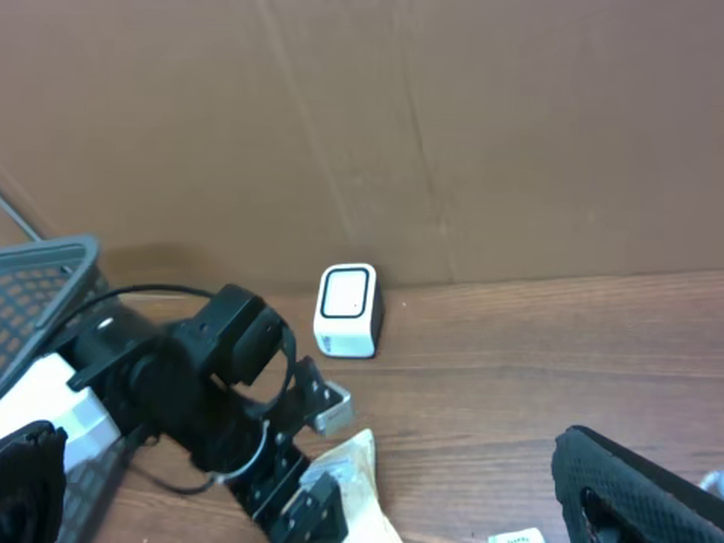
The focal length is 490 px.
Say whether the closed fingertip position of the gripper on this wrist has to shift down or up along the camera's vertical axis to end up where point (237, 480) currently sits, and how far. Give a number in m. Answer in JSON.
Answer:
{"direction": "down", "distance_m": 0.135}

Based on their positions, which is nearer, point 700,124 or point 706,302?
point 700,124

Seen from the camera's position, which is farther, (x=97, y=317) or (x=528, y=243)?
(x=528, y=243)

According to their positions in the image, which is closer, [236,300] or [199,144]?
[236,300]

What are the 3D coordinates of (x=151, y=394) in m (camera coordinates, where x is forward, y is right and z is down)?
(0.304, -0.136, 0.079)

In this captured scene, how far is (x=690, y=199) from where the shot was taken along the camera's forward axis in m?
0.614

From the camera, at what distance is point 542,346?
2.214ft

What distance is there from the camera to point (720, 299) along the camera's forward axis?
0.649 m

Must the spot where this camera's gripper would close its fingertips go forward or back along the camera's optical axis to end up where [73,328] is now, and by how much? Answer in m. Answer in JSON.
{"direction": "forward", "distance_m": 0.236}

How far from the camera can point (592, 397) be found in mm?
606

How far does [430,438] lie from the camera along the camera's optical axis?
0.626 m

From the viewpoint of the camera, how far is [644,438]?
0.558m

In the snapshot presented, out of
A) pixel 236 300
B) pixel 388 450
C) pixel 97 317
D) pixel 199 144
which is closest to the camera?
pixel 97 317

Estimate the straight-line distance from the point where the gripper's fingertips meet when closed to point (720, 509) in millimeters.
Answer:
61

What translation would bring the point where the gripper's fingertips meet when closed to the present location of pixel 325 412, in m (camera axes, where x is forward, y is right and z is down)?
(0.335, -0.025, 0.090)

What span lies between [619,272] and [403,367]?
33.0 cm

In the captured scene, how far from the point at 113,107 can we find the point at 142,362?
533 millimetres

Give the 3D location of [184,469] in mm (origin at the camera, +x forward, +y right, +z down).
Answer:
(693, -259, 289)

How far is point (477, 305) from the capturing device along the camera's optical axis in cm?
75.3

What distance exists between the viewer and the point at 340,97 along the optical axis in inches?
23.68

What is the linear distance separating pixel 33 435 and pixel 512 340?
0.669 meters

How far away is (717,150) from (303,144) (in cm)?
47.9

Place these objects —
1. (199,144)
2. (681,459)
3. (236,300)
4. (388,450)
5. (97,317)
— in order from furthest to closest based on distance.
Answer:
(199,144), (388,450), (681,459), (236,300), (97,317)

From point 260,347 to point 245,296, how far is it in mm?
43

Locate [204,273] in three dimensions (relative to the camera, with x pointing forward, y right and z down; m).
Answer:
(0.916, -0.303, 0.004)

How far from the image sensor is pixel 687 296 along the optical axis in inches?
26.23

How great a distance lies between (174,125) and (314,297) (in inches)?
14.47
